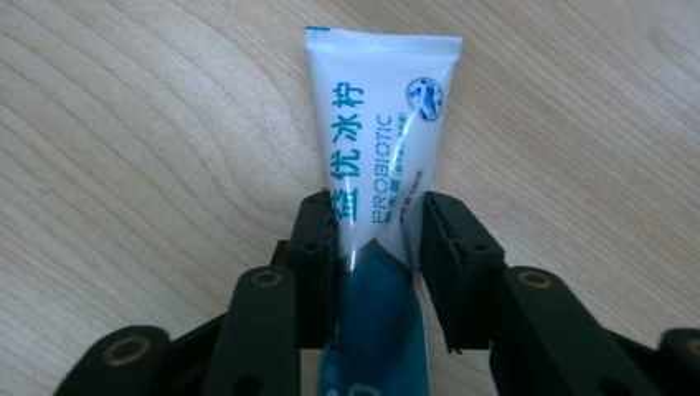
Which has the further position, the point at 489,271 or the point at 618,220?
the point at 618,220

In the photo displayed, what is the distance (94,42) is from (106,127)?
29 millimetres

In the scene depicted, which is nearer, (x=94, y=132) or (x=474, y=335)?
(x=474, y=335)

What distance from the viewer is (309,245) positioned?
72 mm

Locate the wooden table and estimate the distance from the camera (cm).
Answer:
(124, 124), 11.2 cm

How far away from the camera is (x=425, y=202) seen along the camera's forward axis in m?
0.089

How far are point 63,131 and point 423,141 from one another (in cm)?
10.9

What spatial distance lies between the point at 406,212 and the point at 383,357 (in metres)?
0.033

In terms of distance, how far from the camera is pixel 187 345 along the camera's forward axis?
0.198 ft

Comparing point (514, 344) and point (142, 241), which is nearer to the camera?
point (514, 344)

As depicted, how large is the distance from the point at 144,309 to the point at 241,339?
71 mm

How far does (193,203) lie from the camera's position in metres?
0.111

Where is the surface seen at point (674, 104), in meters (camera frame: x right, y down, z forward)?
(0.114, -0.033, 0.125)

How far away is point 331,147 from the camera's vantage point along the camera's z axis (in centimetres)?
8.5

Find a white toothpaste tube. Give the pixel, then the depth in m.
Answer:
(380,106), 0.084 m

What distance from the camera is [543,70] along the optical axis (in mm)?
123

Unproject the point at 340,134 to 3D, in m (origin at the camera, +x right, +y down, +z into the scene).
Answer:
(-0.002, -0.015, 0.084)

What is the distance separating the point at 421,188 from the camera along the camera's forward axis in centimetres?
8.9

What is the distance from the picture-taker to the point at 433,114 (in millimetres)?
86
